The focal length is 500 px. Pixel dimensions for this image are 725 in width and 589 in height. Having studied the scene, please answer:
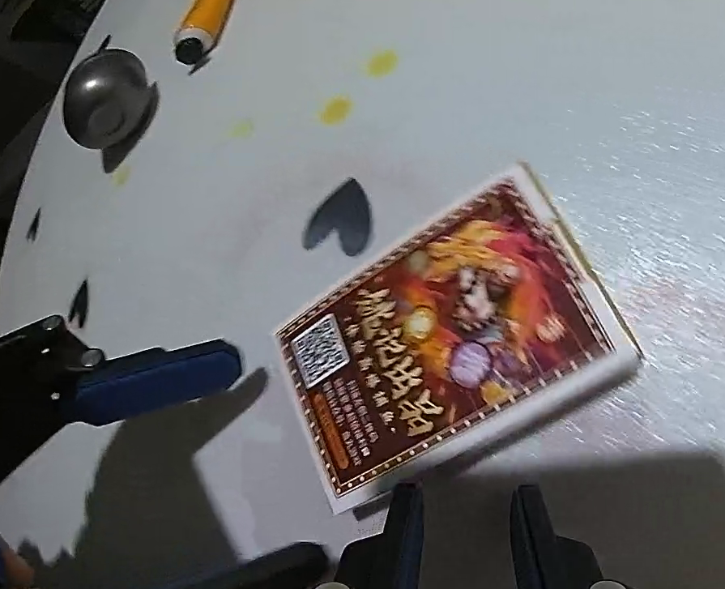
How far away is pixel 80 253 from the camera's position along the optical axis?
286mm

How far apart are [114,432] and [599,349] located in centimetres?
22.3

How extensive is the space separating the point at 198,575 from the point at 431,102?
200 millimetres

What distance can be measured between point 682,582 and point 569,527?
0.112ft

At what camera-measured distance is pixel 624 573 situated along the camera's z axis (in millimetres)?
98

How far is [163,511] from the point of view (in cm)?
19.2

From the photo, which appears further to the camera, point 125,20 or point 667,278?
point 125,20

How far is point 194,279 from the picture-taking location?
0.684 ft

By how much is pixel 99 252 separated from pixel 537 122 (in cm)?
24.7

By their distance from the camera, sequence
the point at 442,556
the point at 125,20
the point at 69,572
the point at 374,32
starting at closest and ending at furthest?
the point at 442,556, the point at 374,32, the point at 69,572, the point at 125,20

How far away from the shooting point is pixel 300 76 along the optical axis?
0.21m

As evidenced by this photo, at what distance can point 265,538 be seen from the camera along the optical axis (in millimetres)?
159

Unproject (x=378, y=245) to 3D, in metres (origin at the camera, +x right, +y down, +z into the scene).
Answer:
(0.005, -0.016, 0.161)

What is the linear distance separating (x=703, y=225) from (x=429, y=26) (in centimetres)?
12.8

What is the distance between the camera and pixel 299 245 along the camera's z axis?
0.588 ft

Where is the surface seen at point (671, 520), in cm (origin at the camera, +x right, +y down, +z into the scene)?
(7.4, 5.4, 9.5)

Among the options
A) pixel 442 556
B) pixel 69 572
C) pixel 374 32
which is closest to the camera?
pixel 442 556

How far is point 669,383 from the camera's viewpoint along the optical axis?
0.344ft

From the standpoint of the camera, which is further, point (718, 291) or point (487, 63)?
point (487, 63)

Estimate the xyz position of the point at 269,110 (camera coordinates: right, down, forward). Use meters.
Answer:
(-0.044, -0.082, 0.212)

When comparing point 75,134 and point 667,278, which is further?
point 75,134

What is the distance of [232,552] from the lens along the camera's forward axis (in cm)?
16.5

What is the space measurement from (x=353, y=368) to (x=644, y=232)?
86 mm
